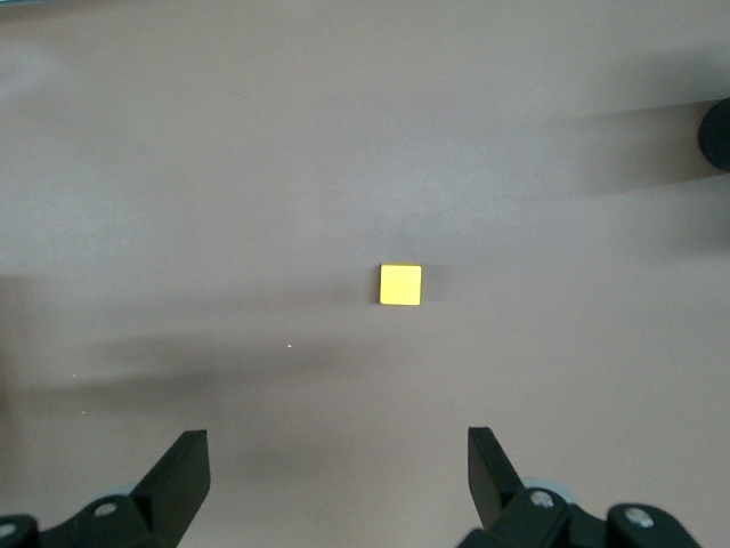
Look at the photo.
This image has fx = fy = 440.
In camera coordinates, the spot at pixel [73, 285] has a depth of 61 cm.
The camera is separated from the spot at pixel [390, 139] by 58 cm.
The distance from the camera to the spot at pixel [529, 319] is 59 cm.
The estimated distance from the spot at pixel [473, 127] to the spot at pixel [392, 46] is 15 cm.
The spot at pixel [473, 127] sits 57 cm from the camera.
